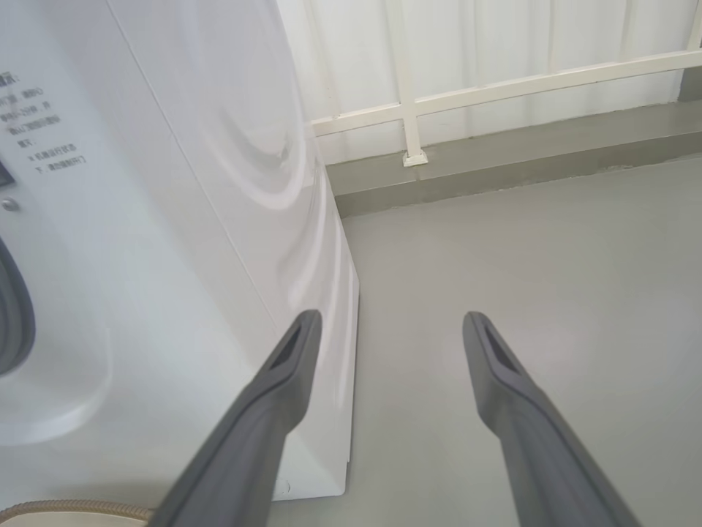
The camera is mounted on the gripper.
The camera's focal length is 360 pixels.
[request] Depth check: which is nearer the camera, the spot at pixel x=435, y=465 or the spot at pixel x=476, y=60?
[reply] spot at pixel x=435, y=465
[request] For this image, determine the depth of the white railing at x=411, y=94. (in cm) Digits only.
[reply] 87.2
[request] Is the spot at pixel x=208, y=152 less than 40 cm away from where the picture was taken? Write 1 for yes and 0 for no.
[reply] 1
